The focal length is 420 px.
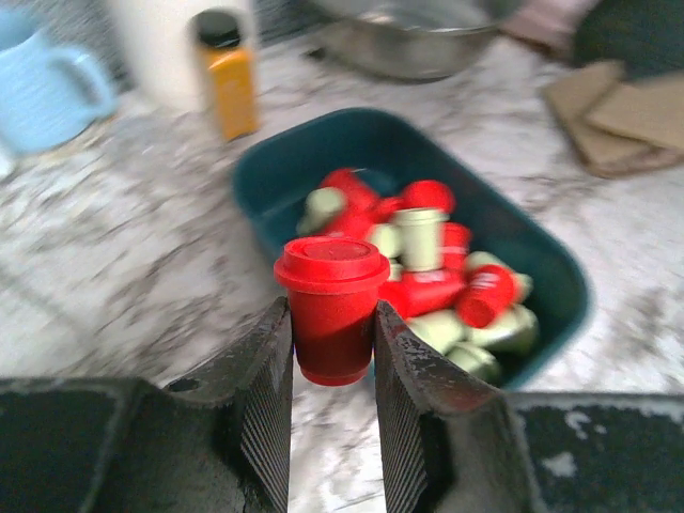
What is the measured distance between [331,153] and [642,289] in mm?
289

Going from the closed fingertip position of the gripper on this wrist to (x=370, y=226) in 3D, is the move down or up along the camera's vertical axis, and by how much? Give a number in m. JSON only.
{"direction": "up", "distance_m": 0.040}

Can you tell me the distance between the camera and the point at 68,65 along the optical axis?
1.174 ft

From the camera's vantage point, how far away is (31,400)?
0.112 ft

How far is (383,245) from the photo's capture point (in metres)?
0.302

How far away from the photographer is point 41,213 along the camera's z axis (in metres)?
0.347

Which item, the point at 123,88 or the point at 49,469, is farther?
the point at 123,88

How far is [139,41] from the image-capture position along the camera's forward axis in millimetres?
376

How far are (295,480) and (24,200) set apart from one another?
0.322 metres

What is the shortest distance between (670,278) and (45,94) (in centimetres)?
55.8

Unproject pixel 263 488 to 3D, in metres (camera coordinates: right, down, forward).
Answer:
(-0.015, 0.045, 0.082)

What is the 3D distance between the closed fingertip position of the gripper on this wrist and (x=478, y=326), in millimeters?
158

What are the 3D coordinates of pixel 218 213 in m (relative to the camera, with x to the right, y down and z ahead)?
(-0.106, -0.039, 0.361)

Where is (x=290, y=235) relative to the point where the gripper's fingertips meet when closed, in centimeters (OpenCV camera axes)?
(-3.7, -3.7, 19.9)

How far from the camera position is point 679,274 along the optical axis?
0.361 metres

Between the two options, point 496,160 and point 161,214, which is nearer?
point 161,214

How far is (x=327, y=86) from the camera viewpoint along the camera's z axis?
48.0cm

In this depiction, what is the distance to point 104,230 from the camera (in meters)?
0.342

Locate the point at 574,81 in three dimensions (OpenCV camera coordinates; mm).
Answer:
(271, -205, 483)

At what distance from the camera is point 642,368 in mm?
307

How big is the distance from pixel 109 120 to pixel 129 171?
7.4cm

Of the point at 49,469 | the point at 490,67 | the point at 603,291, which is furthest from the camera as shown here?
the point at 490,67

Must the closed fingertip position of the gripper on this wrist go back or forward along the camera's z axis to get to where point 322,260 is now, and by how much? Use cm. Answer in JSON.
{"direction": "back", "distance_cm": 2.7}

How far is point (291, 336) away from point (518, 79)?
521mm

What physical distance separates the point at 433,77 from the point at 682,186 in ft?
0.957

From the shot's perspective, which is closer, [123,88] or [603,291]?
[603,291]

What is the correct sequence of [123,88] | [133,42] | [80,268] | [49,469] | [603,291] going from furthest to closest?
[123,88] → [133,42] → [603,291] → [80,268] → [49,469]
